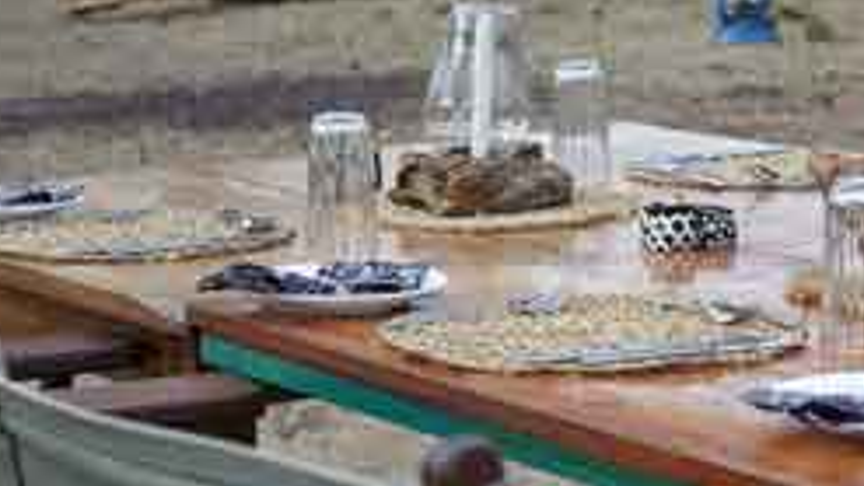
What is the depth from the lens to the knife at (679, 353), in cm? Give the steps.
Edges: (519, 364), (804, 344)
Real span parallel to the image plane ≈ 22.7 cm
Span in the image = sqrt((804 - 519)^2 + (364 - 344)^2) = 286 px
Focal length ≈ 2730 px
Distance = focal length * real span / span in the image = 2730 * 22.7 / 286 = 216.7 cm
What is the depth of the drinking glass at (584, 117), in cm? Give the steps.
Edges: (575, 58), (585, 192)
Real span parallel to the image plane ≈ 15.6 cm
Span in the image = sqrt((585 - 575)^2 + (192 - 58)^2) = 134 px
Distance = focal length * real span / span in the image = 2730 * 15.6 / 134 = 317.8 cm
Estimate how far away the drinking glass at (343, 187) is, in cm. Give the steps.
Edges: (343, 110), (343, 261)
Real span parallel to the image plane ≈ 15.1 cm
Span in the image = 261 - 110 = 151 px
Distance = focal length * real span / span in the image = 2730 * 15.1 / 151 = 273.0 cm
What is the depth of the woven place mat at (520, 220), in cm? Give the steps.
Edges: (380, 217), (629, 208)
Real span parallel to the image plane ≈ 26.7 cm
Span in the image = sqrt((629 - 380)^2 + (217 - 208)^2) = 249 px
Distance = focal length * real span / span in the image = 2730 * 26.7 / 249 = 292.7 cm
